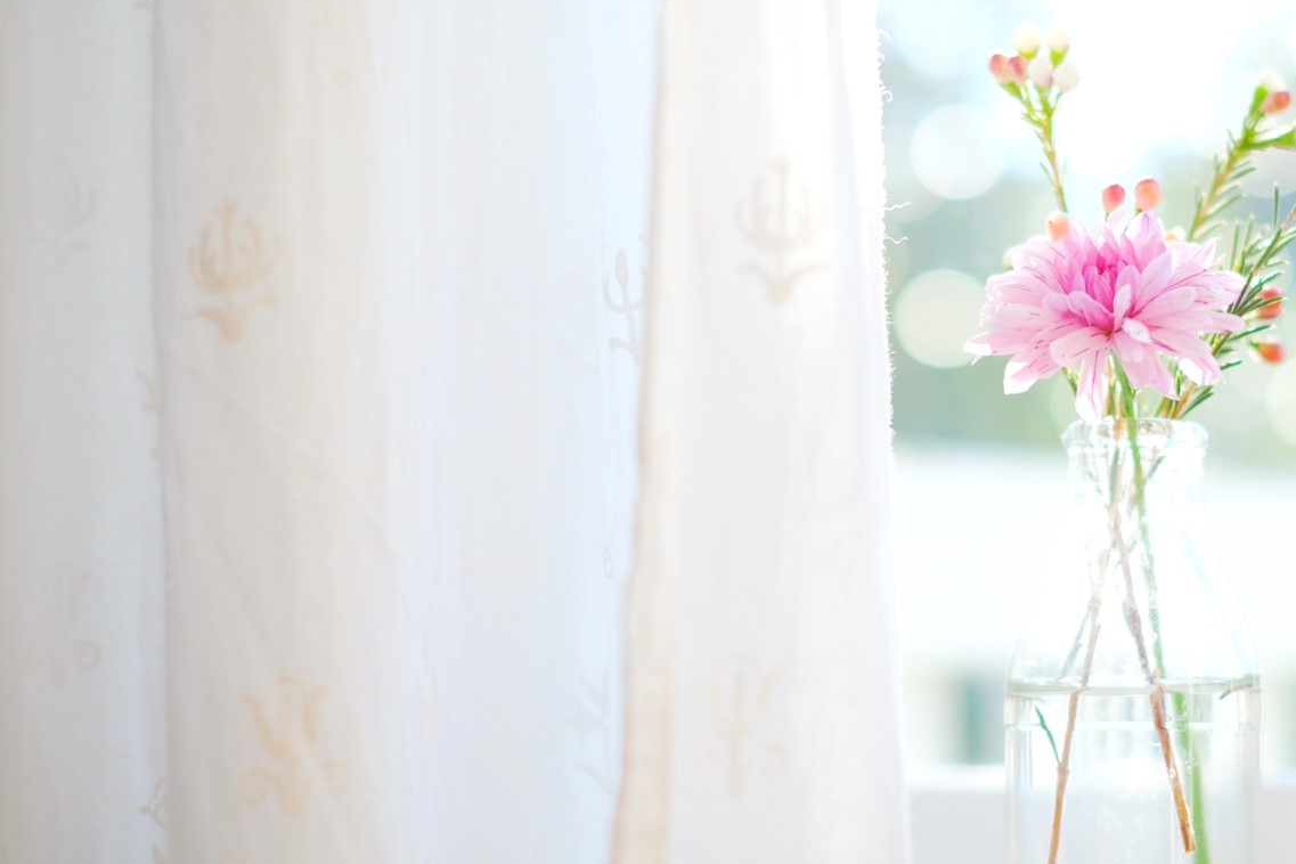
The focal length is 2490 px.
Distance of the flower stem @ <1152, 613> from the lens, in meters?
~0.660 m
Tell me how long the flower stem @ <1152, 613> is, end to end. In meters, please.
~0.129 m
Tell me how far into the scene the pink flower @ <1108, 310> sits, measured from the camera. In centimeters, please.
~63.4 cm
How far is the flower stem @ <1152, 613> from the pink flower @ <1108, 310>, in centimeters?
~8.3 cm
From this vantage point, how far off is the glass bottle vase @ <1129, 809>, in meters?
~0.657 m
